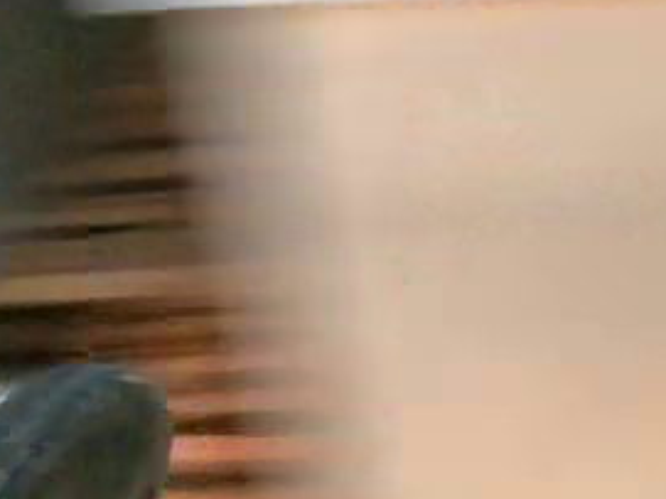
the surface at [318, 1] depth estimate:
0.346m
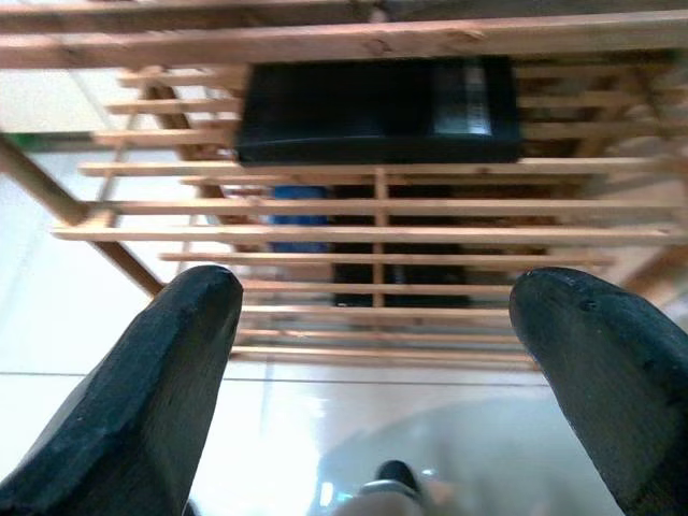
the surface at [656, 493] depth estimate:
0.064m
